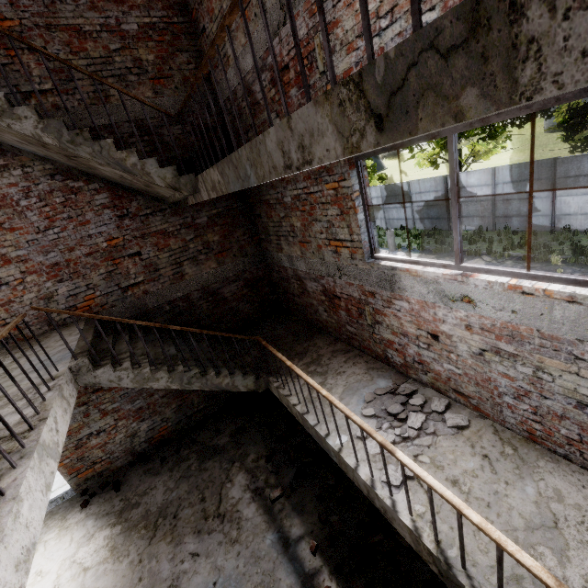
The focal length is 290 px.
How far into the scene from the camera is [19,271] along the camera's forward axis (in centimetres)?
519

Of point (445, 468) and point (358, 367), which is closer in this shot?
point (445, 468)

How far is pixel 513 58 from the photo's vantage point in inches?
32.7

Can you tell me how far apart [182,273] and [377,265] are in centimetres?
440

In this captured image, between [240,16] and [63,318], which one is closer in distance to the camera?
[240,16]

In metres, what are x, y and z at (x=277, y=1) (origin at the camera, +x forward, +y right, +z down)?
(3.66, -0.20, -3.64)

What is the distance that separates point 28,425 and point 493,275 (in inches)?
179

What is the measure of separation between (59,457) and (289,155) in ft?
10.7

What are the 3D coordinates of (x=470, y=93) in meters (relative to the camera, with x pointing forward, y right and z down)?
(0.95, 0.57, -0.65)

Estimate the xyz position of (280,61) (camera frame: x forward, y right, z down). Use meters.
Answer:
(4.05, -0.18, -3.21)

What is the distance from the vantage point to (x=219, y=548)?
15.2ft

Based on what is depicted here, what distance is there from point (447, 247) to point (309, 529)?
16.1m

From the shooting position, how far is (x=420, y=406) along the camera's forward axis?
12.7 ft

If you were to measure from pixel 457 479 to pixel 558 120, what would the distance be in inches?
1003

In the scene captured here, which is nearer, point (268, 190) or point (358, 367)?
point (358, 367)

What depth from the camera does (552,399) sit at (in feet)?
9.00

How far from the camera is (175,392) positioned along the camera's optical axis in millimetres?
7008

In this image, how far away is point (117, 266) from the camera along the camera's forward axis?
5.90 metres

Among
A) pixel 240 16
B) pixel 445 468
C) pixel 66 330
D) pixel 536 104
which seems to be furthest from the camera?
pixel 66 330

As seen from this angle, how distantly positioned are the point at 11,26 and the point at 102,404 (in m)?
6.75

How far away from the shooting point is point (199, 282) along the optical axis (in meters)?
6.77

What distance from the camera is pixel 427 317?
365 cm

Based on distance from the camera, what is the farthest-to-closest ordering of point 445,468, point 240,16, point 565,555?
point 240,16
point 445,468
point 565,555
